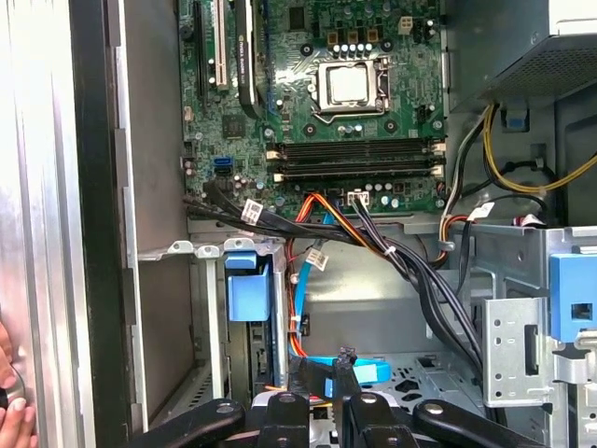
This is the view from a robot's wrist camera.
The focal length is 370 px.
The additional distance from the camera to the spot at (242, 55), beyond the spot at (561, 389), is 0.074 metres.
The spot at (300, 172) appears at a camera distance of 0.335 metres.
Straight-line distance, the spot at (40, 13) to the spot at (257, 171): 0.276 metres.
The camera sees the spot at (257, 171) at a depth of 0.349 metres.
